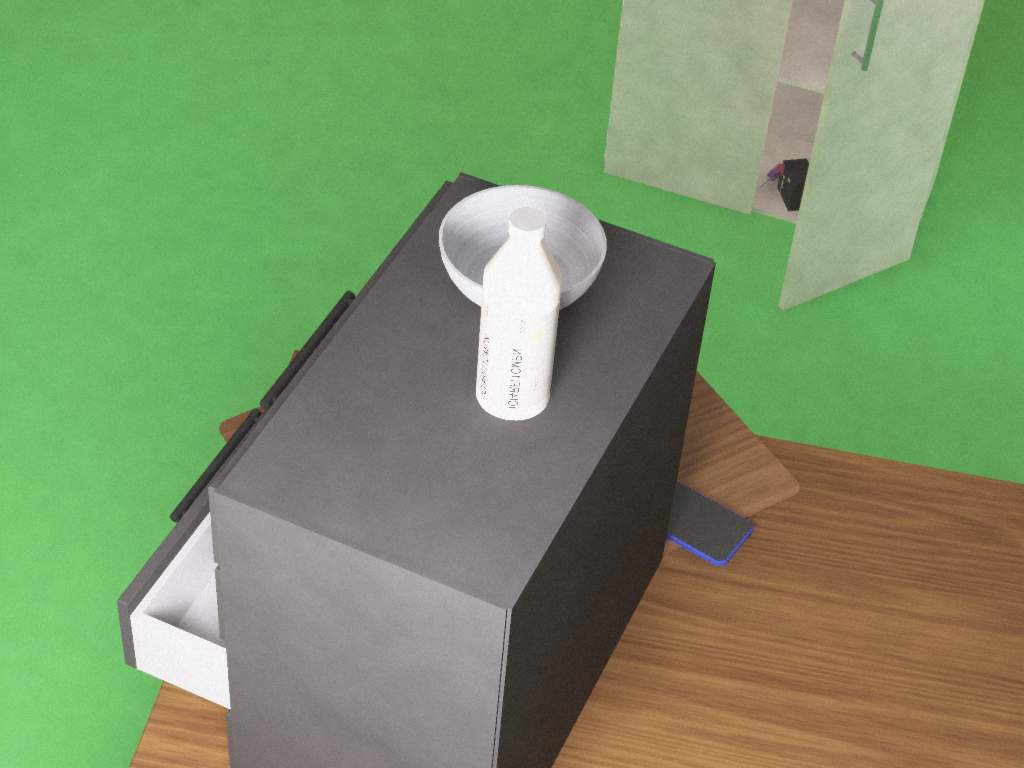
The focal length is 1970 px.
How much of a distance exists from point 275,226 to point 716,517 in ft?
4.905

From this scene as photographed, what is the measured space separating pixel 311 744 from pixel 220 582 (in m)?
0.202

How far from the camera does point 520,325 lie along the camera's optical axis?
163.5cm

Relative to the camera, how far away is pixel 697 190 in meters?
3.609

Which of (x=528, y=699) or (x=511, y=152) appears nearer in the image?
(x=528, y=699)

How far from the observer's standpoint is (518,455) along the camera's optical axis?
1.689 metres

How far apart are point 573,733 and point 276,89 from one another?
2.047m

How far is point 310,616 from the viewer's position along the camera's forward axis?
1.700 metres

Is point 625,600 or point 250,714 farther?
point 625,600

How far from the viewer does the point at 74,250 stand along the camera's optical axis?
343.2cm

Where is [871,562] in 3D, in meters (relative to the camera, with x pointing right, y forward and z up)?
(0.405, 2.214, -0.201)

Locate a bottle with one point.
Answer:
[519, 321]

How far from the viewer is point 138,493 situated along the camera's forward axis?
3.056 meters

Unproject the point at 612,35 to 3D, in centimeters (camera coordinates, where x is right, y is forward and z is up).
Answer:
(20.3, 396.9, 70.3)

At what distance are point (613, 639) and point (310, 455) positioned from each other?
0.533 metres

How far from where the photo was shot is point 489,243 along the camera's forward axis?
1855mm

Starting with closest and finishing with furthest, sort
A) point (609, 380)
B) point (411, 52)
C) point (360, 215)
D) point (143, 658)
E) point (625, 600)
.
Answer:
point (609, 380), point (143, 658), point (625, 600), point (360, 215), point (411, 52)

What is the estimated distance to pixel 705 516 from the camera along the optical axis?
2.234 m
